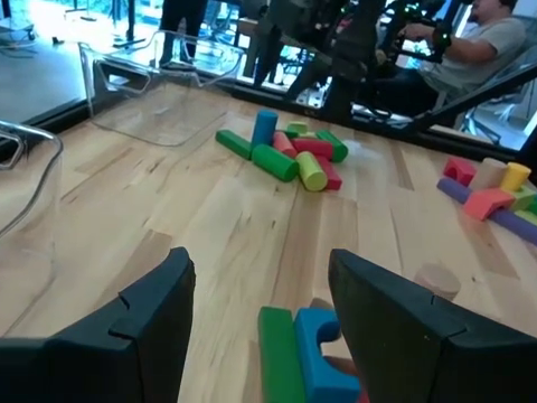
From the camera's perspective, does the blue block at pixel column 332, row 386 sit right or left of the hand?
Answer: right
Hey, is the green bar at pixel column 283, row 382 off to the left of your fingertips?
Answer: no
